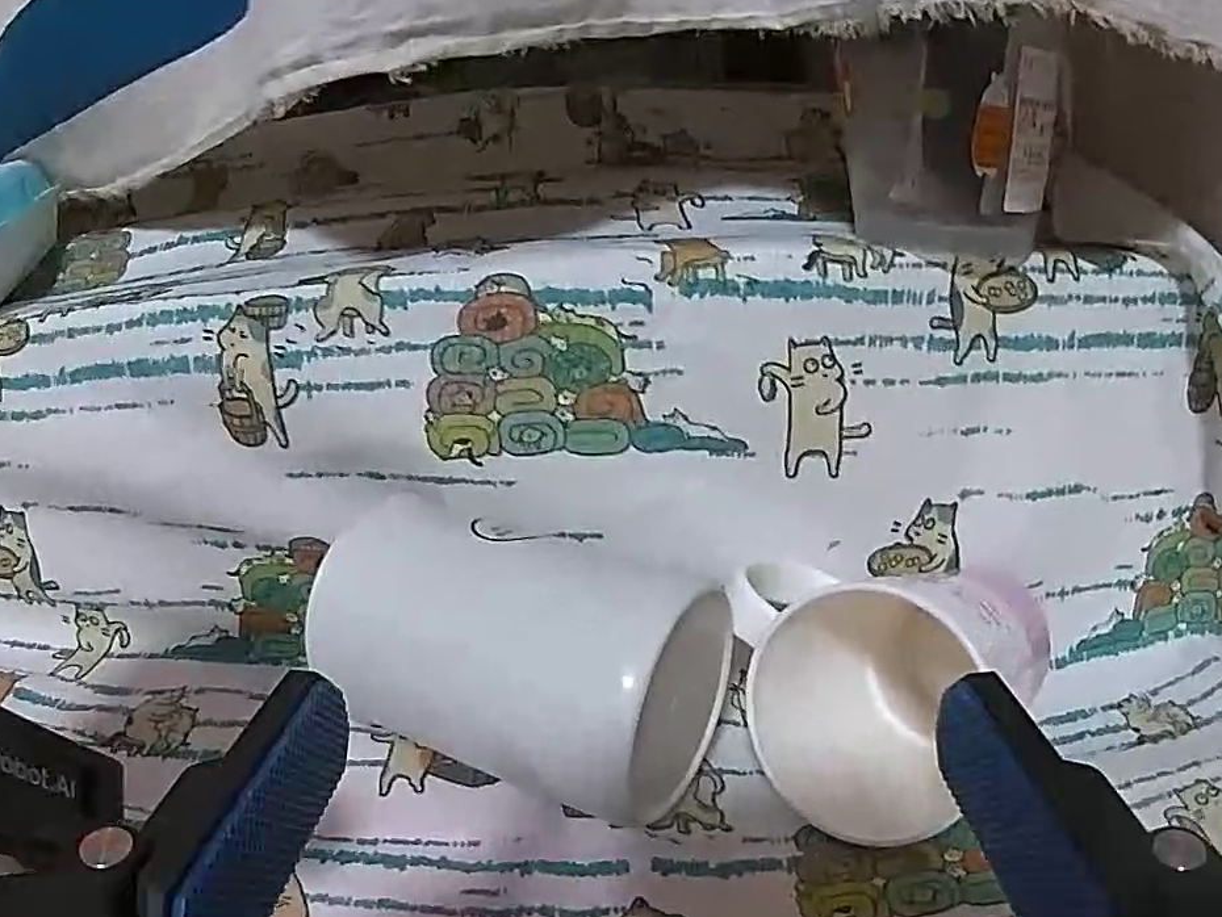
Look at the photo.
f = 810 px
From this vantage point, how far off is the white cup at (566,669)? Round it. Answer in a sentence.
I'd say 20 cm.

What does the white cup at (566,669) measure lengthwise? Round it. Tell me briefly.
Looks like 13 cm.

